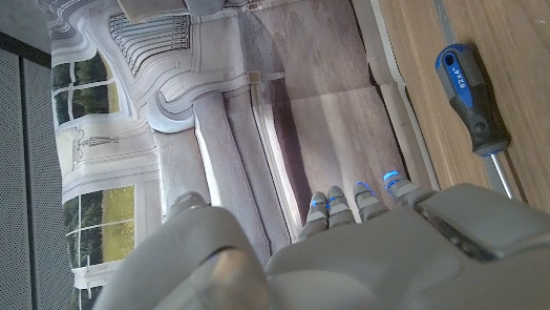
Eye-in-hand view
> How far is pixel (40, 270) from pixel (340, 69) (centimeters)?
147.6 cm
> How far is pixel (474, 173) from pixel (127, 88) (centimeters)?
72.9 cm
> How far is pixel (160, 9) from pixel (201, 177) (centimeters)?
36.0 cm
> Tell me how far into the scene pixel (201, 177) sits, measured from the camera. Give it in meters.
0.521 m
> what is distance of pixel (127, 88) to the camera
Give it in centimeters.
63.0 cm
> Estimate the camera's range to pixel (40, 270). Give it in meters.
1.127 m
